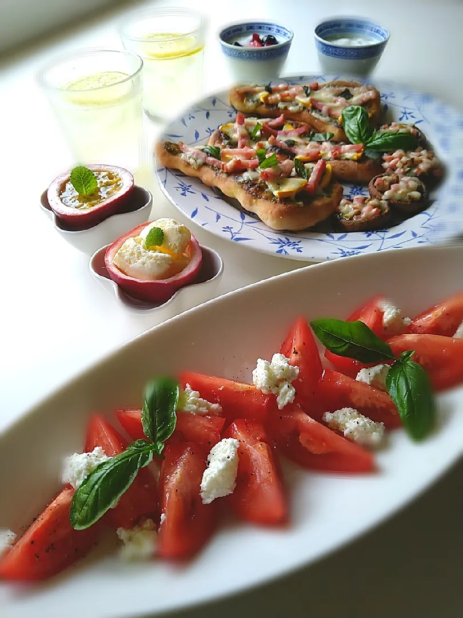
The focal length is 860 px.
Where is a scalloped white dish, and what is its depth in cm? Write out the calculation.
Position in the image: (179, 296)
Opposite edges: (99, 282), (217, 284)
Apparent size = sqrt((217 - 99)^2 + (284 - 282)^2) = 118 px
True size: about 7.6 cm
Distance from the camera = focal length * true size / apparent size = 860 * 7.6 / 118 = 55.4 cm
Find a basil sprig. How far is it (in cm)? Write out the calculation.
Position in the image: (130, 458)
Opposite edges: (75, 529), (178, 383)
Apparent size = sqrt((178 - 75)^2 + (529 - 383)^2) = 179 px
True size: about 8.9 cm
Distance from the camera = focal length * true size / apparent size = 860 * 8.9 / 179 = 42.8 cm
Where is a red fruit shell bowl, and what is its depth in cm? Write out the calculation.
Position in the image: (159, 285)
Opposite edges: (107, 270), (199, 272)
Apparent size = sqrt((199 - 107)^2 + (272 - 270)^2) = 92 px
True size: about 5.9 cm
Distance from the camera = focal length * true size / apparent size = 860 * 5.9 / 92 = 55.2 cm
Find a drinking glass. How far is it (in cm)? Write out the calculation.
Position in the image: (99, 105)
Opposite edges: (76, 53), (132, 171)
Apparent size = sqrt((132 - 76)^2 + (171 - 53)^2) = 131 px
True size: about 11.0 cm
Distance from the camera = focal length * true size / apparent size = 860 * 11.0 / 131 = 72.2 cm
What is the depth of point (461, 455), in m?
0.43
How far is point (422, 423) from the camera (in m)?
0.46
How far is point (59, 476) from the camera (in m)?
0.45
